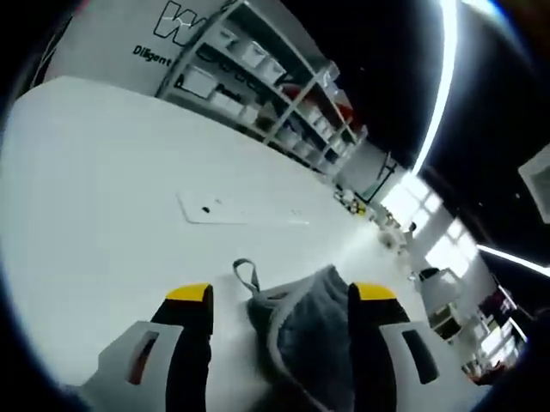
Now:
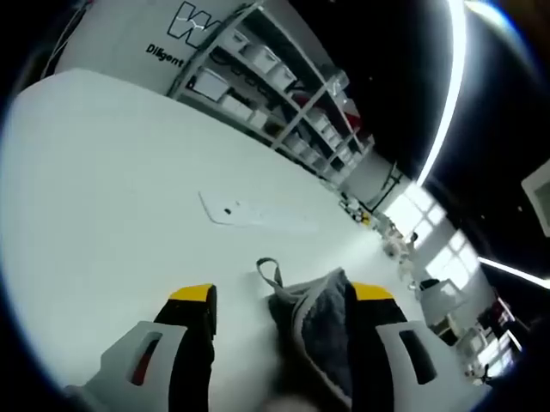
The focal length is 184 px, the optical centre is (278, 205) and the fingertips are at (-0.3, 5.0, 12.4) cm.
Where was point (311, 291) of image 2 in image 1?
[292, 294]
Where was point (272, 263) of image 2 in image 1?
[249, 264]
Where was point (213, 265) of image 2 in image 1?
[193, 267]
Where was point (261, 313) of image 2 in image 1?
[239, 319]
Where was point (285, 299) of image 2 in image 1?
[262, 304]
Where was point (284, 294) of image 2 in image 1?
[261, 299]
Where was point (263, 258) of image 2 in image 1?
[239, 260]
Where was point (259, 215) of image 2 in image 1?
[240, 213]
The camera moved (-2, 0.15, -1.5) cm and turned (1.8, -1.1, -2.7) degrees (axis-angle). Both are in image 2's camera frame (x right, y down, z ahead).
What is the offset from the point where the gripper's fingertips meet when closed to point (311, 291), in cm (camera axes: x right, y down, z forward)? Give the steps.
In image 1: (292, 294)
Lens distortion: too large to triangulate
Depth ≈ 13.7 cm
Right of the camera ≈ 2.7 cm
Down from the camera ≈ 7.0 cm
Offset = (right, down, depth) - fingertips = (2.7, 7.0, 13.7) - (-0.3, 5.0, 12.4) = (3.0, 2.0, 1.3) cm
Between the fingers? no
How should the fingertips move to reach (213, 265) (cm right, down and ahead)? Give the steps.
In image 1: (193, 267)
Lens distortion: too large to triangulate
Depth ≈ 15.2 cm
Right of the camera ≈ -5.8 cm
Down from the camera ≈ 5.4 cm
Offset = (right, down, depth) - fingertips = (-5.8, 5.4, 15.2) - (-0.3, 5.0, 12.4) = (-5.5, 0.4, 2.8) cm
Between the fingers? no
